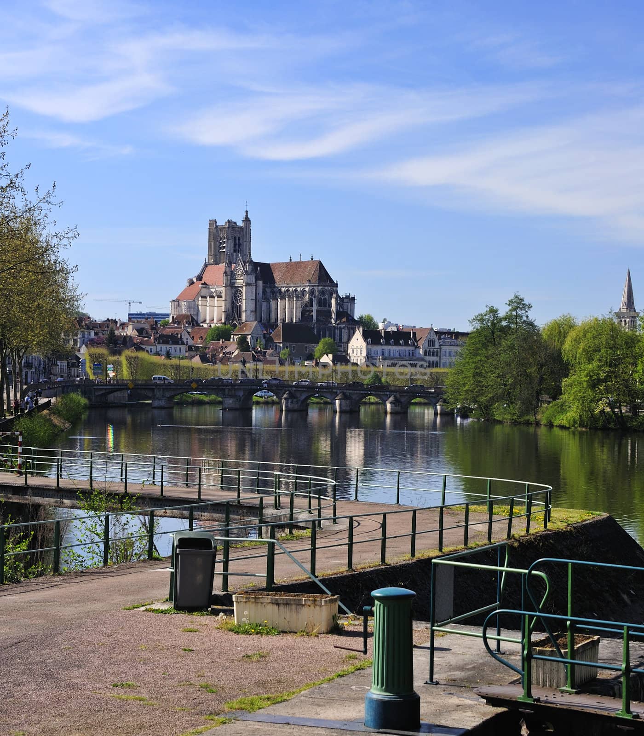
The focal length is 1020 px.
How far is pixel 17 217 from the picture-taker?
103 ft

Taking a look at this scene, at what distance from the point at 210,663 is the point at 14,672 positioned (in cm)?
177

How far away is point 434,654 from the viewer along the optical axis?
10062 mm

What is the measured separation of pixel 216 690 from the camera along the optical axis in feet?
28.6

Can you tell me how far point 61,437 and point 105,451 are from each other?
618 cm

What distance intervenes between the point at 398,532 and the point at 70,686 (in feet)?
40.9

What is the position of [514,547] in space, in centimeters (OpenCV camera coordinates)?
(375, 349, 1980)

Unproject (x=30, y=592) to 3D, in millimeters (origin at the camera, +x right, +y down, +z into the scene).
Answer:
(-3964, 3046, 13789)

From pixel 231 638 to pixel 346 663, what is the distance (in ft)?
5.13

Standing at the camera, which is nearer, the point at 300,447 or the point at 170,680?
the point at 170,680

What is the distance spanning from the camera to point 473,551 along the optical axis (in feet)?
33.0

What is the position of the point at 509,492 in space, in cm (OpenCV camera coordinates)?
(746, 496, 4031)

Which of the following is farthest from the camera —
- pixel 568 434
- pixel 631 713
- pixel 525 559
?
pixel 568 434

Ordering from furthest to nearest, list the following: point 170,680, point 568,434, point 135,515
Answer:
point 568,434
point 135,515
point 170,680

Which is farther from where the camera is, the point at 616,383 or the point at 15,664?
the point at 616,383

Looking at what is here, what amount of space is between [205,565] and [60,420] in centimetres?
5654

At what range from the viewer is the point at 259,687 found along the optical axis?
8.83 meters

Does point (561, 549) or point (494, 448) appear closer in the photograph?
point (561, 549)

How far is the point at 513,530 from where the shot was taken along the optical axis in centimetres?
2170

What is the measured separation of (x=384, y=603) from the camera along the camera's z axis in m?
7.41

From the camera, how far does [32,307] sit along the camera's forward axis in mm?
40062

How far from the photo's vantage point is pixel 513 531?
21.5 metres

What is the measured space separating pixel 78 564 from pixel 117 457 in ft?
84.6
